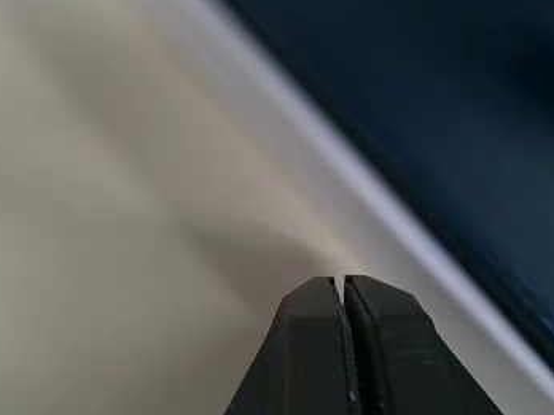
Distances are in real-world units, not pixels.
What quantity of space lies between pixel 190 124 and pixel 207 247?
0.024 meters

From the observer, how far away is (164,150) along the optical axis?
4.51 inches

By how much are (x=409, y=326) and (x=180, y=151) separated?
5.7cm

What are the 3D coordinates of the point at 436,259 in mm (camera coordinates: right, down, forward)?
(25, 8, 99)

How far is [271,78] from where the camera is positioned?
112mm

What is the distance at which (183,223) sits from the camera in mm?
111

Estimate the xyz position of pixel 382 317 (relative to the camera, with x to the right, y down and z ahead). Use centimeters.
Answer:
(1.3, 1.4, 7.7)

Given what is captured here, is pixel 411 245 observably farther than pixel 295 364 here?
Yes

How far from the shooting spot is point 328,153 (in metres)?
0.109

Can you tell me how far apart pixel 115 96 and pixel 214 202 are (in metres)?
0.027

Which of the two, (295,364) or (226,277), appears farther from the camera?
(226,277)

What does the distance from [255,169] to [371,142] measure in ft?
0.071

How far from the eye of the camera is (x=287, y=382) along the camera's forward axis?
6.7 centimetres

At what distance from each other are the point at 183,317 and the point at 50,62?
5.4cm

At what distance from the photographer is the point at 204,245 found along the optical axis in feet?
0.359

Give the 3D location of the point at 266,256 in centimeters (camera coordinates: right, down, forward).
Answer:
(-0.2, 0.9, 10.9)

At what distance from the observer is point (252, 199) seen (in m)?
0.114

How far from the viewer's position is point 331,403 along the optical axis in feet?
0.212

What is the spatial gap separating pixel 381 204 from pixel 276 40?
36mm

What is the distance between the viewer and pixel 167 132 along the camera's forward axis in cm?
11.5
